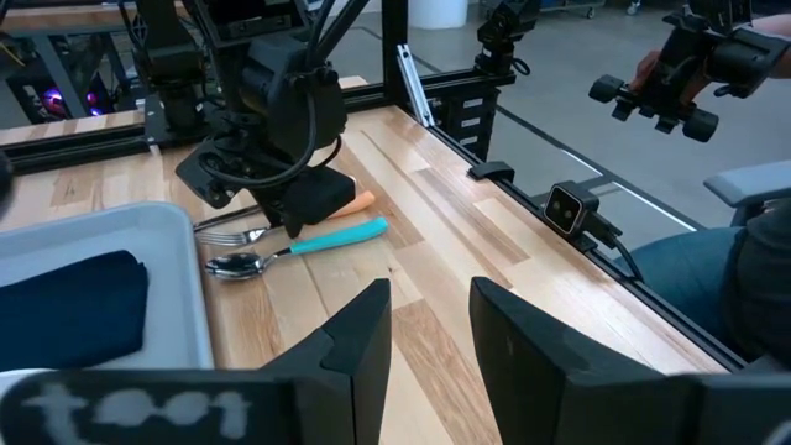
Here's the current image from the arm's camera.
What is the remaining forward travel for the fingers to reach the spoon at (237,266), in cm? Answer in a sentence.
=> Looking down the gripper's axis, the fingertips are behind the spoon at (237,266) by 26.3cm.
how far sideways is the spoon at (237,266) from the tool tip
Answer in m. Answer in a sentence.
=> The left/right gap between the gripper fingers and the spoon at (237,266) measures 0.171m left.
